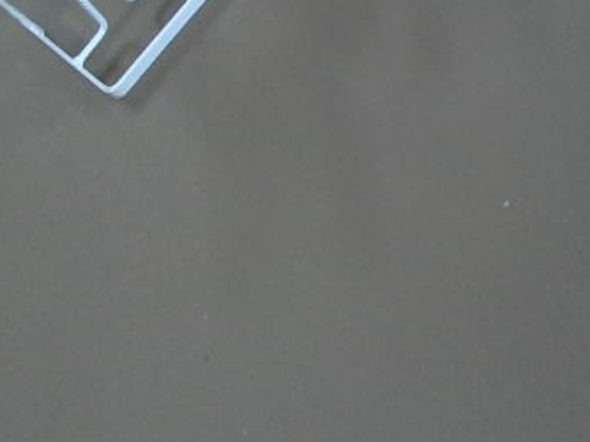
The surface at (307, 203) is 0.0 centimetres above the table.
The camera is 41.4 centimetres above the table.
